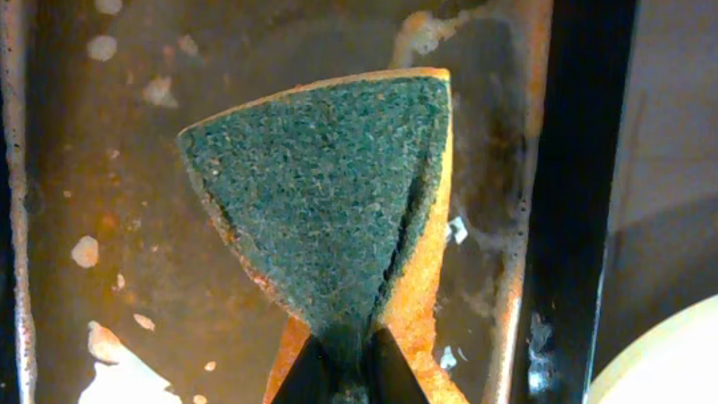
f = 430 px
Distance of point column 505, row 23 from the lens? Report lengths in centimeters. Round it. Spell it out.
Thirteen centimetres
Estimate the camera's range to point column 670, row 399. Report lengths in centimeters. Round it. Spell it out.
Fifteen centimetres
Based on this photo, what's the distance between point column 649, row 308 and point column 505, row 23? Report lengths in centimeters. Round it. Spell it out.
Eleven centimetres
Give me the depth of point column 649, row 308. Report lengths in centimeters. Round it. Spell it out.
Fifteen centimetres
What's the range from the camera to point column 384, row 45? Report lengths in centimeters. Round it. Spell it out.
Thirteen centimetres
